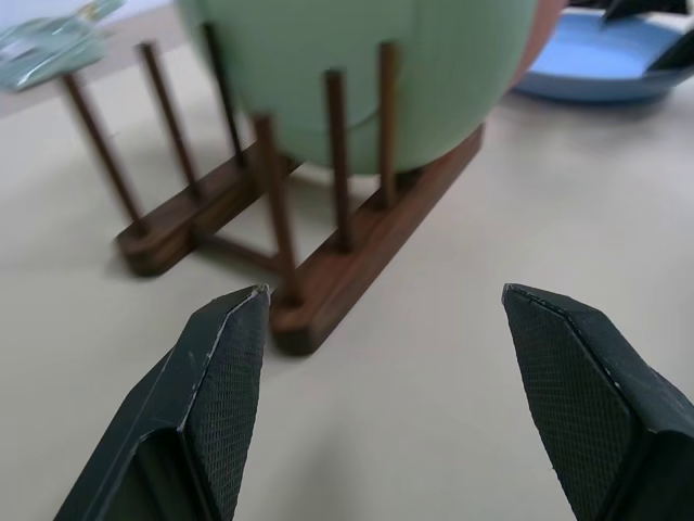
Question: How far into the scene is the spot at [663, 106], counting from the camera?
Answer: 32.7 centimetres

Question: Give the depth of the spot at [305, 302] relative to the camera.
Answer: 17.2 centimetres

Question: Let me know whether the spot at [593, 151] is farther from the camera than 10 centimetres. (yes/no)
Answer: Yes

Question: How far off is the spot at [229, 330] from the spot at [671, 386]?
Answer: 7.1 centimetres

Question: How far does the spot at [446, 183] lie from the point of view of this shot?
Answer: 25.3 centimetres

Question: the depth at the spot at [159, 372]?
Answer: 6.6 centimetres

